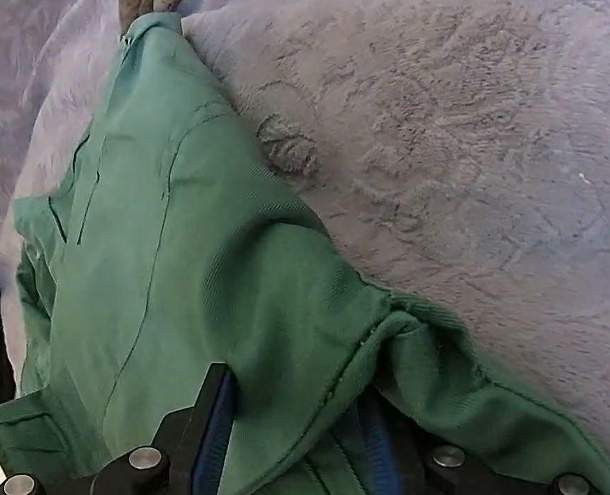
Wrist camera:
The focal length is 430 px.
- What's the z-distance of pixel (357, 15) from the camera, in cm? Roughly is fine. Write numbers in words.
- Thirteen centimetres
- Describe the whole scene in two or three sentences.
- A green garment with visible seams lies crumpled on a fluffy, pale pinkish-grey blanket with an embossed pattern. The black jaws of a gripper, with round metal screws and bluish inner faces, reach in from the bottom edge over the garment.
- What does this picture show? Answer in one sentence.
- It shows a gripper's black jaws at a piece of green clothing spread over a soft, plush blanket.
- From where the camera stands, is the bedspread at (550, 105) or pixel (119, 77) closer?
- The bedspread at (550, 105)
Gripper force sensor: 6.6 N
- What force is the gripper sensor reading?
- 6.6 N
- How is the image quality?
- Slightly soft and grainy
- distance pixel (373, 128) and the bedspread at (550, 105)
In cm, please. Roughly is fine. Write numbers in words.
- Five centimetres
